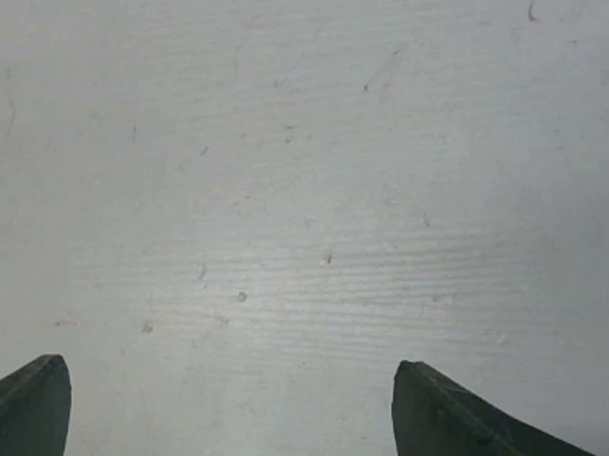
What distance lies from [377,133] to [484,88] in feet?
0.139

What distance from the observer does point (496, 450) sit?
9.3cm

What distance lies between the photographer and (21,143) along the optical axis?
326 millimetres

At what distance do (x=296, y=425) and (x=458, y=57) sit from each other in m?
0.153

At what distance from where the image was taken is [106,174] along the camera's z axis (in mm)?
310

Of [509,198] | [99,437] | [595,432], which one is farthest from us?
[99,437]

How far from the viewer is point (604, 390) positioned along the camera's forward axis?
0.241 metres

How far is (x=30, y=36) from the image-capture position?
1.107 feet

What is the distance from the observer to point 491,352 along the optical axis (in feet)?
0.828

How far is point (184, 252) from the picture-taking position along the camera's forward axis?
29.2 centimetres

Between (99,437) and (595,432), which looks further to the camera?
(99,437)

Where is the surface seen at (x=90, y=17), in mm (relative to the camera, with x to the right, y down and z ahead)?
(-100, -98, 330)

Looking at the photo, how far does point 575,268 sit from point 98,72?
0.715 ft

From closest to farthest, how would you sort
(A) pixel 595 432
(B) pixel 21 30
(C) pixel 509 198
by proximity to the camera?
(A) pixel 595 432, (C) pixel 509 198, (B) pixel 21 30

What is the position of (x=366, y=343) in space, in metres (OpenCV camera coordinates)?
(0.023, 0.044, 0.265)

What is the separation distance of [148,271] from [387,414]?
0.376 ft

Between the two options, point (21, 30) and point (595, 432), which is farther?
point (21, 30)

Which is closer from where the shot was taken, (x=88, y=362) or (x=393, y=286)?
(x=393, y=286)

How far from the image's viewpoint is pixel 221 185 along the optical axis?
294 millimetres

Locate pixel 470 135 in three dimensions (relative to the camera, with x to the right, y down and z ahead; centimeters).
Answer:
(6.1, -3.4, 27.1)

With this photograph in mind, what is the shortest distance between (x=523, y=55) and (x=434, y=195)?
0.060 meters

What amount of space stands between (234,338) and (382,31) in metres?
0.135

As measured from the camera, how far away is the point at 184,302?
0.943 ft
